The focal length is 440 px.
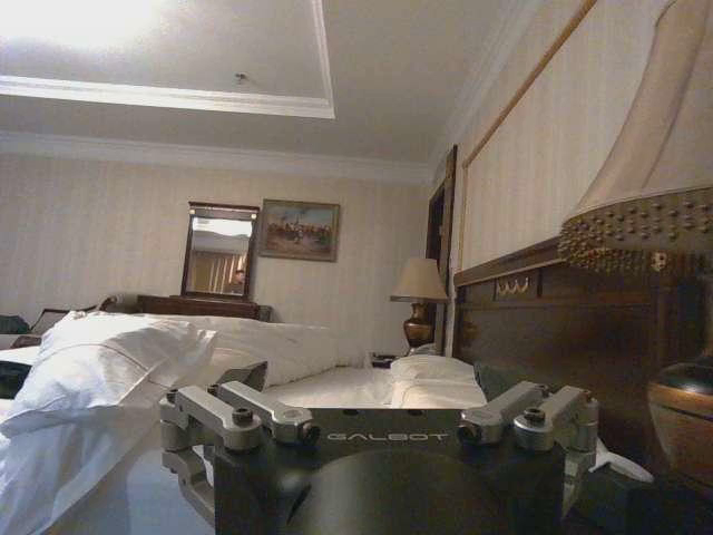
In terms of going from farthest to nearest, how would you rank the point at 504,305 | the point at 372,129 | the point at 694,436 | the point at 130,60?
1. the point at 372,129
2. the point at 130,60
3. the point at 504,305
4. the point at 694,436

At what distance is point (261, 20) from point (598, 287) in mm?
2361

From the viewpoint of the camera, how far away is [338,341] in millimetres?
2167

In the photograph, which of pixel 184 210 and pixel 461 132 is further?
pixel 184 210

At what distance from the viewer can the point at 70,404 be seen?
2.559 feet

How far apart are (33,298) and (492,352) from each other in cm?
440.5

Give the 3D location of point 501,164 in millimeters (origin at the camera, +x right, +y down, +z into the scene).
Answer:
(725, -513, 2110)

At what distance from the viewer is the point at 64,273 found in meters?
4.265

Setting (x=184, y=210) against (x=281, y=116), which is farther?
(x=184, y=210)

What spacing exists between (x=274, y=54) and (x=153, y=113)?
4.606 ft

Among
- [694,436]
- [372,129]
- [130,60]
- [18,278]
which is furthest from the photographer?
[18,278]

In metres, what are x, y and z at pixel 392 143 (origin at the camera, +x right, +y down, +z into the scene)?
(0.363, -1.127, 3.873)

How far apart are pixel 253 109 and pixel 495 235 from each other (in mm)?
2272

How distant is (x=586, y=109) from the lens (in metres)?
1.303

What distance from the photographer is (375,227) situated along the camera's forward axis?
14.040ft

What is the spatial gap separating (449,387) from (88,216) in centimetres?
427.5

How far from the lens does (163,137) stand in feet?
13.656

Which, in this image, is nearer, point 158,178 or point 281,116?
point 281,116

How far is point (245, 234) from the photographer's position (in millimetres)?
4270

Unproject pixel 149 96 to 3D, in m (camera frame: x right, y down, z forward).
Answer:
(-1.607, -1.387, 3.461)

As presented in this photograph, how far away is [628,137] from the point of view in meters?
0.481

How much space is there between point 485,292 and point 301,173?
2745 millimetres

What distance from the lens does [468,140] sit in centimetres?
288.5
